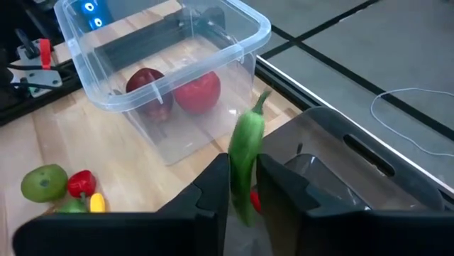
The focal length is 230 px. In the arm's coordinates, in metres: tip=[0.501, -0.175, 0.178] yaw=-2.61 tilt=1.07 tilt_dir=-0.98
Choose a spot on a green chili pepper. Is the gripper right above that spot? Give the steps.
Green chili pepper: pixel (247, 153)
Where the gripper would land: (248, 165)
Error right in the image ≈ 0.000 m
Error up in the image ≈ 0.004 m
Image right, in the arm's axes = (cos(yaw), sin(yaw)) = (cos(-2.61), sin(-2.61)) = (-0.862, -0.507)
Image up, in the arm's axes = (-sin(yaw), cos(yaw)) = (0.507, -0.862)
Move = error right × image right + error up × image up = 0.000 × (-0.862, -0.507) + 0.004 × (0.507, -0.862) = (0.002, -0.003) m
Goal = tip + move = (0.501, -0.175) + (0.002, -0.003) = (0.503, -0.178) m
Distance to move = √(0.002² + (-0.003)²) = 0.004 m
Lined up (within 0.02 m)? 0.004 < 0.02, so yes
